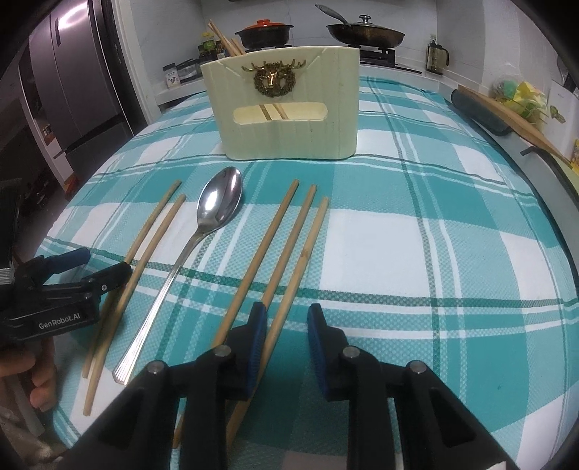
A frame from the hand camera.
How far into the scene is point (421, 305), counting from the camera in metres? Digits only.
0.120
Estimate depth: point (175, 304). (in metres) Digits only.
0.140
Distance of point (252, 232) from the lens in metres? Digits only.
0.173
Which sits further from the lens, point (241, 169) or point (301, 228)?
point (241, 169)
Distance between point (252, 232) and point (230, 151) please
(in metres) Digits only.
0.127
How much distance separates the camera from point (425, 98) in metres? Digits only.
0.406
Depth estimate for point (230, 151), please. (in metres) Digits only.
0.238
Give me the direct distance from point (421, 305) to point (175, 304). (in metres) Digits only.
0.165
